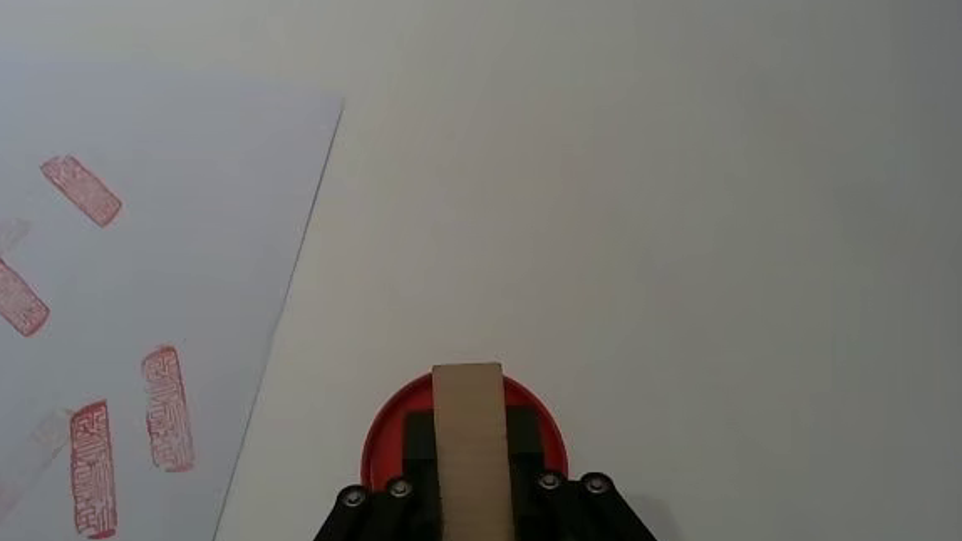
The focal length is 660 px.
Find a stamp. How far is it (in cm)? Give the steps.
Location: (165, 416)
Edges: (156, 348), (175, 470)
Apparent size = sqrt((175 - 156)**2 + (470 - 348)**2) = 123 px
Physical size ~ 4.2 cm
Depth = focal length * physical size / apparent size = 660 * 4.2 / 123 = 22.5 cm
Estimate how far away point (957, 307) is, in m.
0.244
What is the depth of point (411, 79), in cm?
27.9
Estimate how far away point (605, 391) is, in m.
0.224
